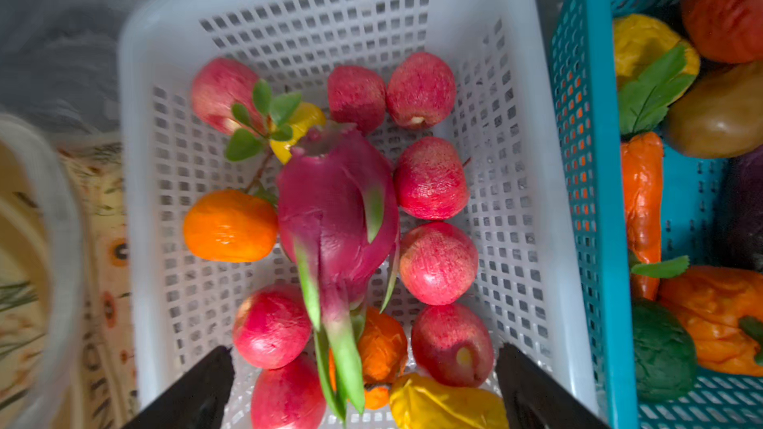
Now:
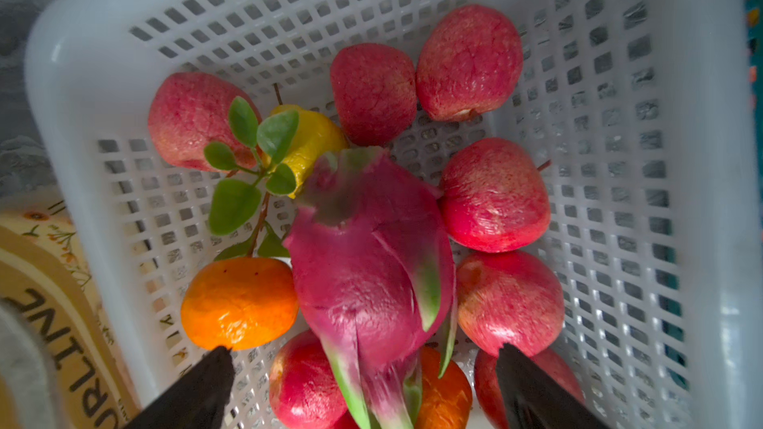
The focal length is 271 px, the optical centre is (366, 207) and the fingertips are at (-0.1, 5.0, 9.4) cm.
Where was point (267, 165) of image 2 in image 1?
[271, 131]
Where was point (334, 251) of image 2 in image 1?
[313, 174]
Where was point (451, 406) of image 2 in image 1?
[388, 342]
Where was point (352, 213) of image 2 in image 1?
[329, 151]
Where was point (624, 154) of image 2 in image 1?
[507, 159]
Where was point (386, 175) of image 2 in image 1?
[356, 138]
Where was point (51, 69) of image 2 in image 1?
[141, 33]
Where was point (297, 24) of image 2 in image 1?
[311, 43]
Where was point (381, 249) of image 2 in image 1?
[345, 177]
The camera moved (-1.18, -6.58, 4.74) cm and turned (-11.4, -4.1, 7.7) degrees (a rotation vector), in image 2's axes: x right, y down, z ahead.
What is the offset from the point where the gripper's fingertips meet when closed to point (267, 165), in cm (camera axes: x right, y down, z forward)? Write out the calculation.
Same point in image 1: (271, 131)
Lens distortion: small
Without the rotation = (271, 131) rotated by (11.4, 4.1, -7.7) degrees = (273, 85)
Parallax in y = 85 - 165 = -80 px
Pixels from centre = 85 - 207 = -122 px
Depth = (focal length × move down - pixels from centre × move ahead) / parallax = (271 × (-6.58) - (-122) × 4.74) / (-80) = (-1783.18 - (-578.28)) / (-80) = -1204.9 / (-80) = 15.1 cm
Right of the camera ≈ -5.5 cm
Down from the camera ≈ -2.1 cm
Offset = (right, down, depth) - fingertips = (-5.5, -2.1, 15.1) - (-0.1, 5.0, 9.4) = (-5.4, -7.1, 5.7) cm
Between the fingers? no
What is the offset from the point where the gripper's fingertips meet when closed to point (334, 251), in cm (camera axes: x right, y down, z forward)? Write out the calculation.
Same point in image 1: (313, 174)
Lens distortion: small
Without the rotation = (313, 174) rotated by (11.4, 4.1, -7.7) degrees = (323, 125)
Parallax in y = 125 - 251 = -126 px
Pixels from centre = 125 - 207 = -82 px
Depth = (focal length × move down - pixels from centre × move ahead) / parallax = (271 × (-6.58) - (-82) × 4.74) / (-126) = (-1783.18 - (-388.68)) / (-126) = -1394.5 / (-126) = 11.1 cm
Right of the camera = (x - centre x) × depth / focal length = (334 - 366) × 11.1 / 271 = -1.3 cm
Down from the camera = (y - centre y) × depth / focal length = (251 - 207) × 11.1 / 271 = 1.8 cm
Offset = (right, down, depth) - fingertips = (-1.3, 1.8, 11.1) - (-0.1, 5.0, 9.4) = (-1.2, -3.2, 1.7) cm
Between the fingers? no
